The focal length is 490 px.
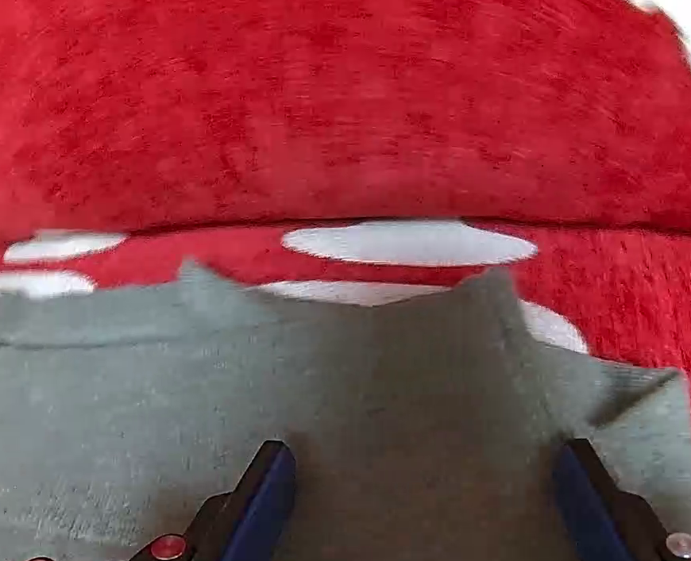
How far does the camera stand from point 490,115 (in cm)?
13.4

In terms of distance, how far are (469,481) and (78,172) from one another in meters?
0.177

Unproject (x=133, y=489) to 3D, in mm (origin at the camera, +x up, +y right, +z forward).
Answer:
(-59, -65, 126)

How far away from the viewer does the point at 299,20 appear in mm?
119

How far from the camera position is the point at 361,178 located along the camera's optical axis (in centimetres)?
16.5

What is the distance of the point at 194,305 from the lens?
16.7 centimetres

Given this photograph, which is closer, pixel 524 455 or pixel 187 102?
pixel 524 455

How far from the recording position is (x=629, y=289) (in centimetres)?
16.4

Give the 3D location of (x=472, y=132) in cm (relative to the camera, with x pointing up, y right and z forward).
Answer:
(4.6, 3.7, 14.0)

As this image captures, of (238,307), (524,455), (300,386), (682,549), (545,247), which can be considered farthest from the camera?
(545,247)

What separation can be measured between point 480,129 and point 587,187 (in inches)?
1.82

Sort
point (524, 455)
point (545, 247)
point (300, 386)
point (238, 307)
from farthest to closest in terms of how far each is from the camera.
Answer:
point (545, 247) → point (238, 307) → point (300, 386) → point (524, 455)

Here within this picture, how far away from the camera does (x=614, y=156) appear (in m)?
0.136

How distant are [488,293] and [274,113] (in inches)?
3.45

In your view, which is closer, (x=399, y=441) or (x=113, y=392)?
(x=399, y=441)

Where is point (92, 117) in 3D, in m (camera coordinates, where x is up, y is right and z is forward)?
(0.058, -0.090, 0.149)

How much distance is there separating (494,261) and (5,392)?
0.207 m

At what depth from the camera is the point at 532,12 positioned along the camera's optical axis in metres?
0.106

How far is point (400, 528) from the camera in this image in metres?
0.108

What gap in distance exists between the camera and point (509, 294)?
0.486ft

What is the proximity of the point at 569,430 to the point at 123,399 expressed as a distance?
0.139 m

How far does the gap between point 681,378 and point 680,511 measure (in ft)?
0.131

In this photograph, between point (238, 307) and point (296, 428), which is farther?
point (238, 307)
